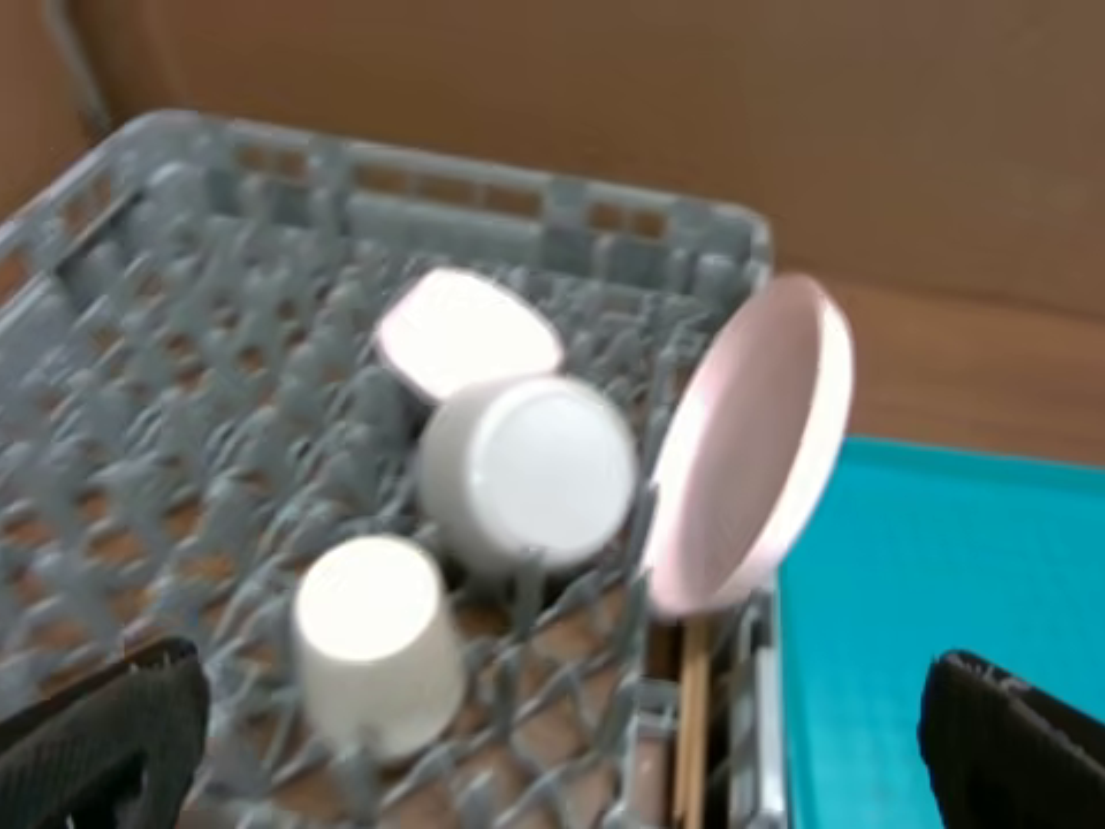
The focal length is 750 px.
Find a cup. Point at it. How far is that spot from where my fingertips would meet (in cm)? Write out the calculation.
Where the fingertips would meet: pixel (561, 681), depth ≈ 9.5 cm
Cup: pixel (378, 634), depth ≈ 29.1 cm
Ahead = object depth − fingertip depth = 29.1 − 9.5 = 19.6 cm
Right of the fingertips ≈ -7.3 cm
Down from the fingertips ≈ 5.1 cm
Straight-line distance = √(ahead² + right² + down²) = √(19.6² + (-7.3)² + 5.1²) = 21.5 cm
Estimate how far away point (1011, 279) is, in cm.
66.4
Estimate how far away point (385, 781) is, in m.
0.36
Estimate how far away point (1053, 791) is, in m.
0.07
